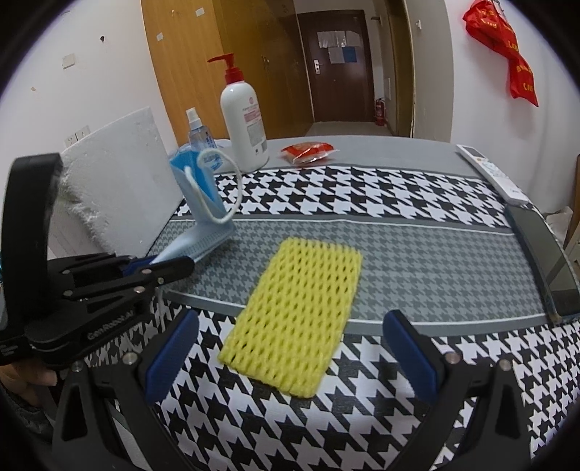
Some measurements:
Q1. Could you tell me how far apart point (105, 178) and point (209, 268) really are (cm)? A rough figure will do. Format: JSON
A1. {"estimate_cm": 15}

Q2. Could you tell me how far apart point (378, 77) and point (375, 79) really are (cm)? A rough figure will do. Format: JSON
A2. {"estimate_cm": 7}

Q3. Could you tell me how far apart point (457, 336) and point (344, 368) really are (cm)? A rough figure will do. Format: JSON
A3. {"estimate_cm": 8}

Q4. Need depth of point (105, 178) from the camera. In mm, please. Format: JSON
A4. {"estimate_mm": 162}

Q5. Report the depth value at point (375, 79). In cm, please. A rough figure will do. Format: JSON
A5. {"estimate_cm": 255}

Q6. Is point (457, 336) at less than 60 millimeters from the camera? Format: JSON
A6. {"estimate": false}

